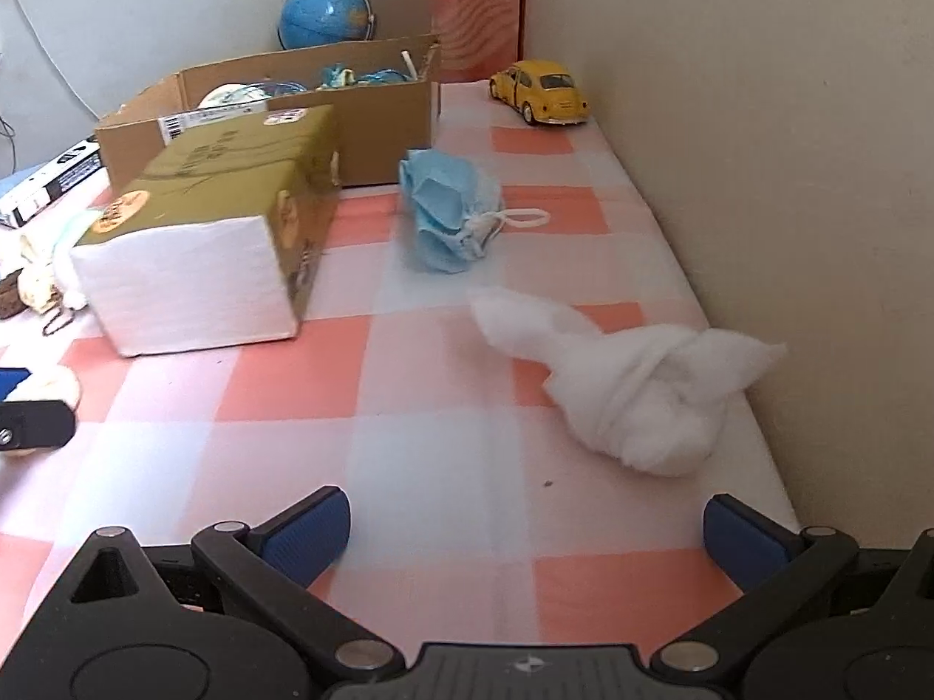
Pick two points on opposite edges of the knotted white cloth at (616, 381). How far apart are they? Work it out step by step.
Real size ≈ 3.8 cm
Edge pixels: (603, 455), (626, 329)
Size in pixels = √((626 − 603)² + (455 − 329)²) = 128 px
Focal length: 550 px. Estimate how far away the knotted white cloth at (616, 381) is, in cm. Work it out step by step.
Depth = focal length × real size ÷ size in pixels = 550 × 3.8 ÷ 128 = 16.3 cm
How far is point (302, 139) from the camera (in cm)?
21.8
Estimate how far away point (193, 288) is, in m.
0.18
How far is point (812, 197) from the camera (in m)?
0.16
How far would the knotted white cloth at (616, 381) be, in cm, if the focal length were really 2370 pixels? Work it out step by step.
Depth = focal length × real size ÷ size in pixels = 2370 × 3.8 ÷ 128 = 70.4 cm
